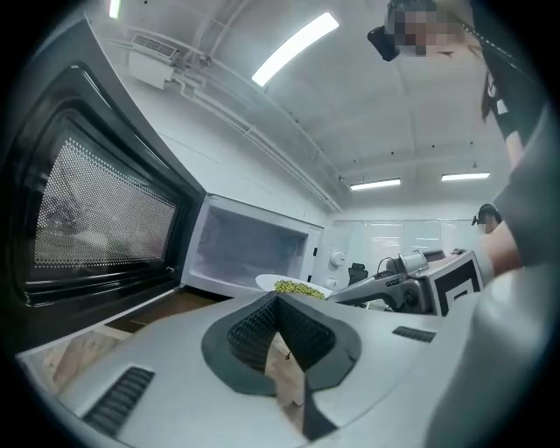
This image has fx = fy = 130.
Estimate the camera's range to the spot at column 288, row 161. Round it. -> It's 267 cm away.
If you measured from the camera, would the spot at column 225, row 126 or the spot at column 192, row 257 be closer? -> the spot at column 192, row 257
The spot at column 238, row 230: less than 38 cm from camera? -> No
Distance between the spot at column 225, row 126 and the spot at column 165, row 241 please
Round it. -> ~288 cm
In this picture, how far from the camera is the spot at column 220, row 115? Round it. -> Depth: 174 cm.
